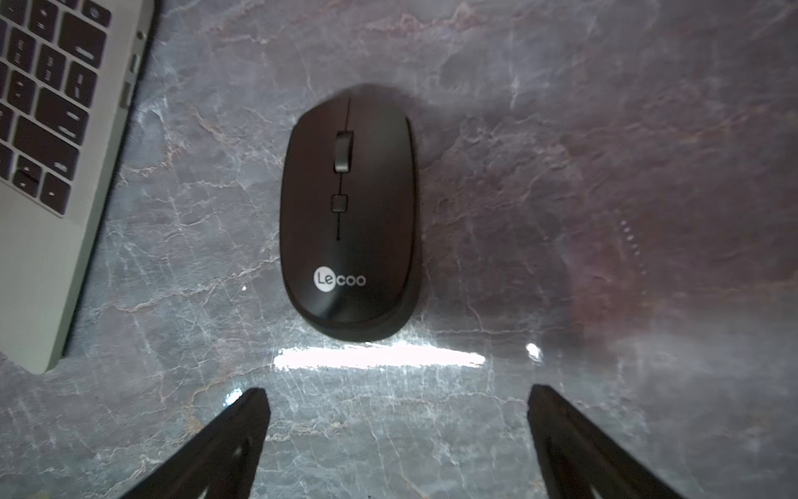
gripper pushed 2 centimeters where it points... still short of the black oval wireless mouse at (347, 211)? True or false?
True.
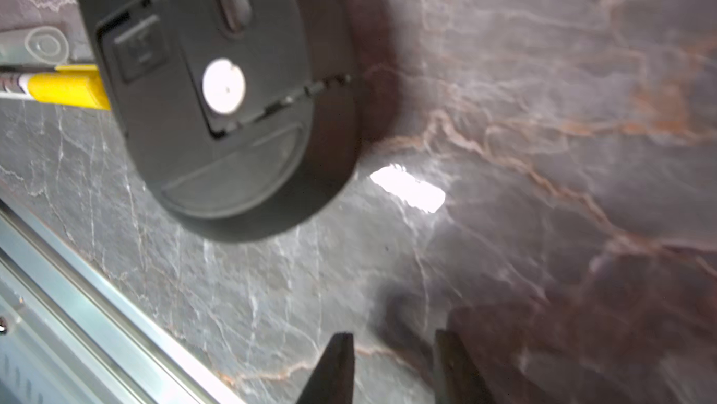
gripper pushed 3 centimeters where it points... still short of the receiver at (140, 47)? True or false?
False.
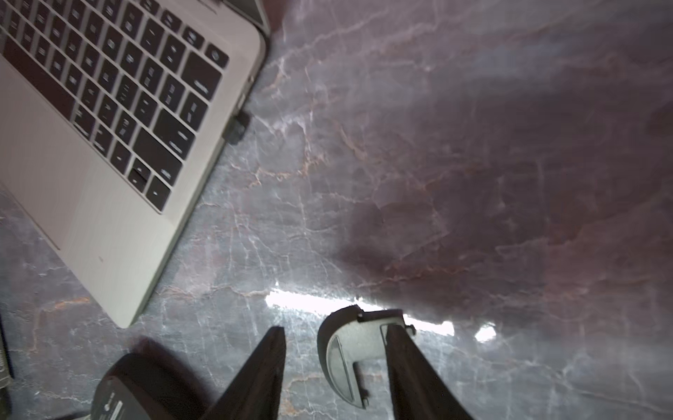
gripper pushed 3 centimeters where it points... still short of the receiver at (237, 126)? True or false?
True.
